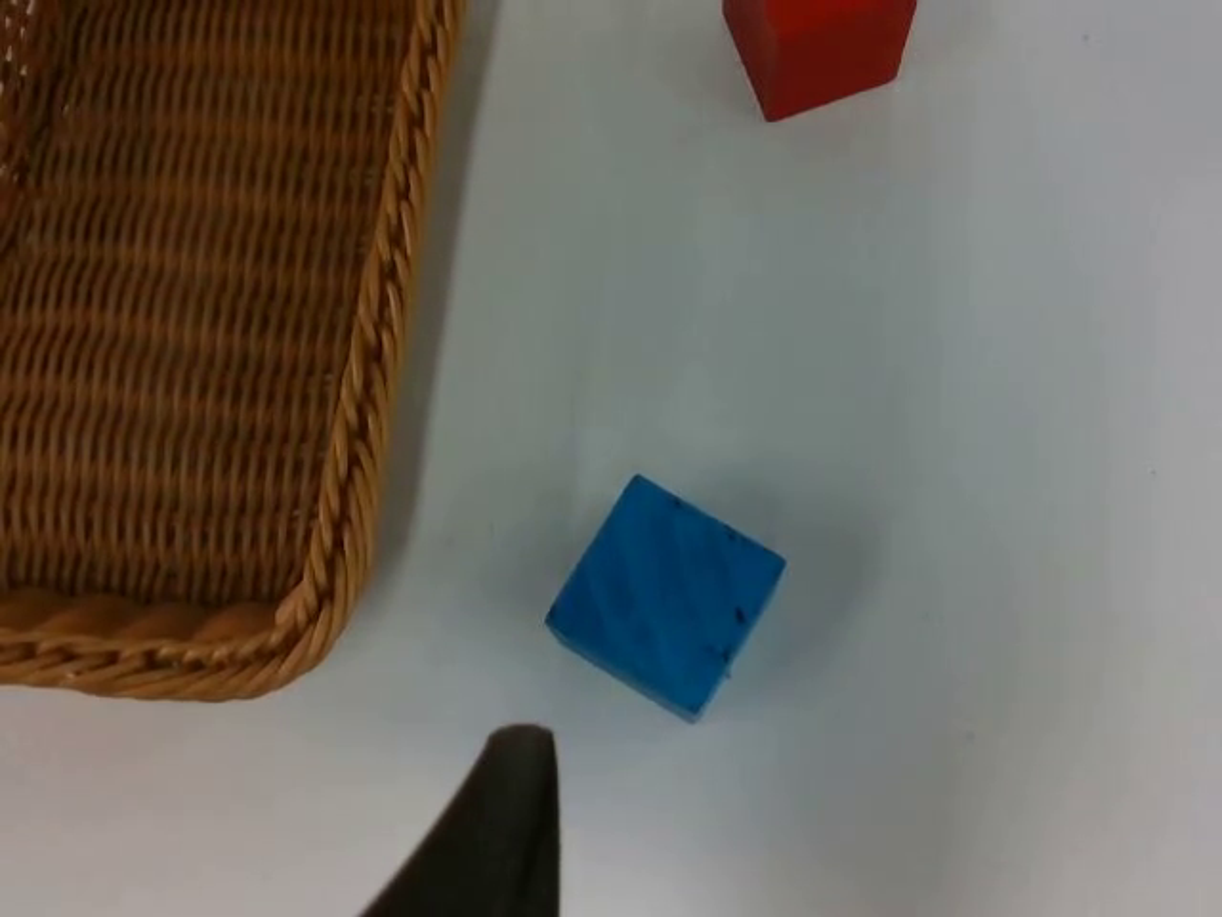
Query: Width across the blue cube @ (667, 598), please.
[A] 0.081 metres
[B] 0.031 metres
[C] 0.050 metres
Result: C
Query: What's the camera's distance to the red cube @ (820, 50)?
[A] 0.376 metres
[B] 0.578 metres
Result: A
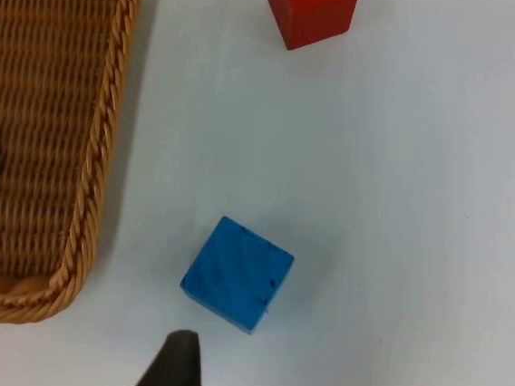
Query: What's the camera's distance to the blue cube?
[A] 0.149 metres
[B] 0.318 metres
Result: B
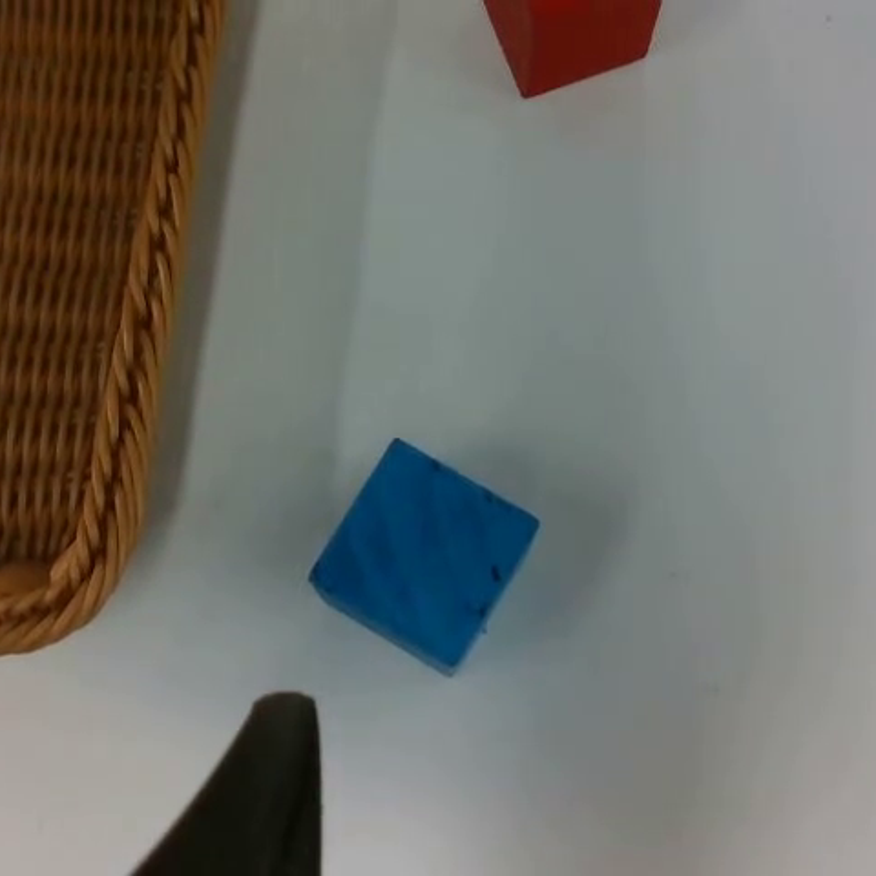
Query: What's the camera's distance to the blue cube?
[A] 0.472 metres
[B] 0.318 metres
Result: B
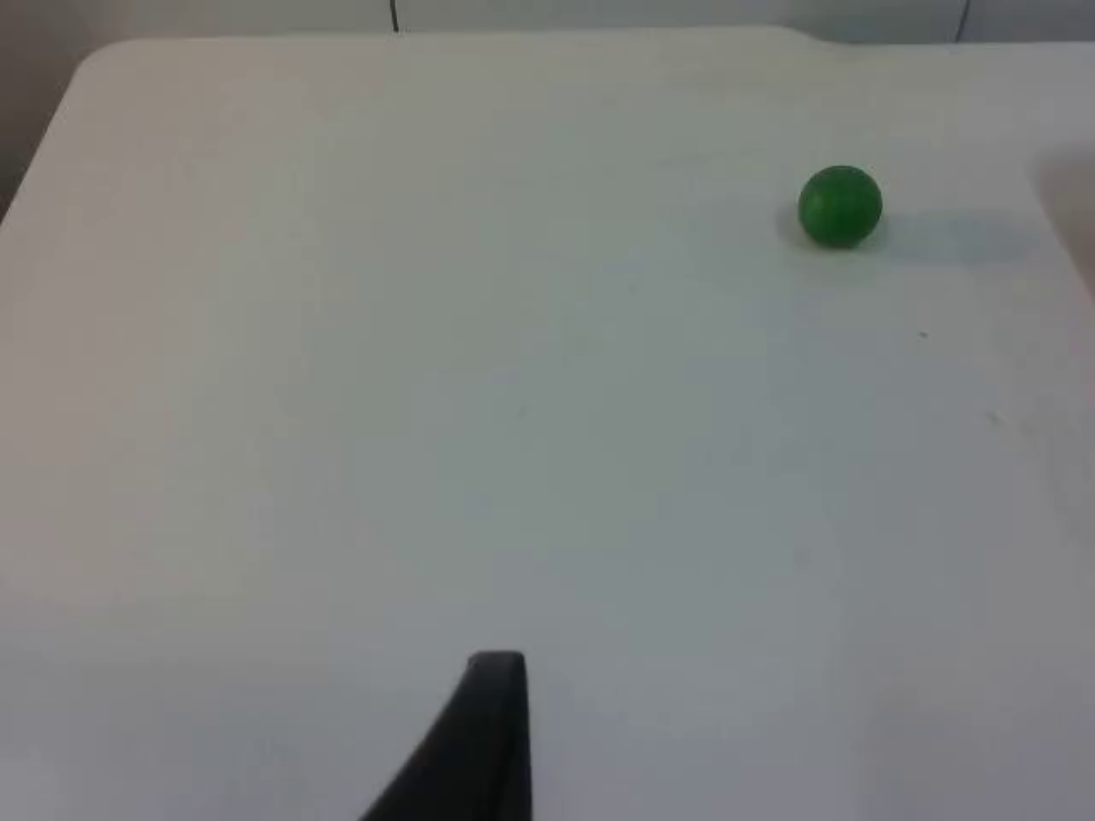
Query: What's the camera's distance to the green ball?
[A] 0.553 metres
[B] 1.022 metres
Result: A
